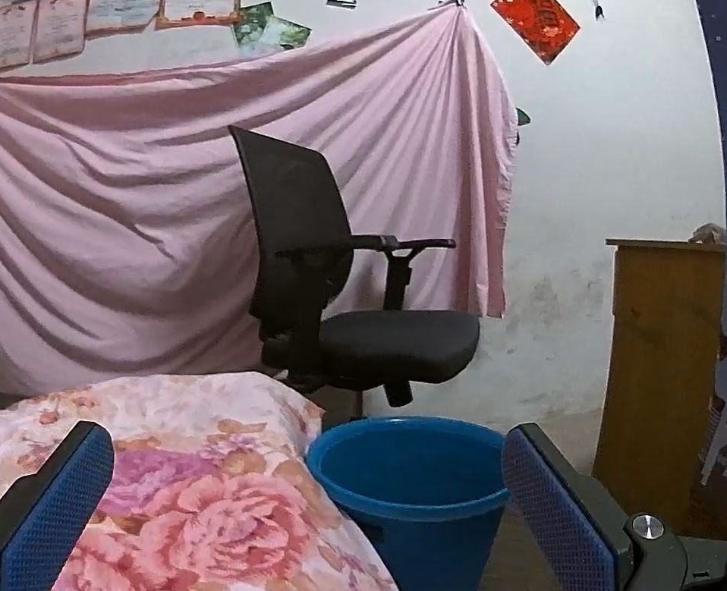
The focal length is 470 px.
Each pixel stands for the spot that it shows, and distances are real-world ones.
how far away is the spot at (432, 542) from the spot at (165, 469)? 0.27 meters
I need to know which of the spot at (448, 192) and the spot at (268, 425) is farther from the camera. the spot at (448, 192)
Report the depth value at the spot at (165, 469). 0.37 meters
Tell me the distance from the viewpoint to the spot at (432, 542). 0.42 meters
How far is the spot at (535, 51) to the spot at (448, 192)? 0.73 meters
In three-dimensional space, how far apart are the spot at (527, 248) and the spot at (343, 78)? 0.85 meters
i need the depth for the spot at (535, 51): 1.54 meters
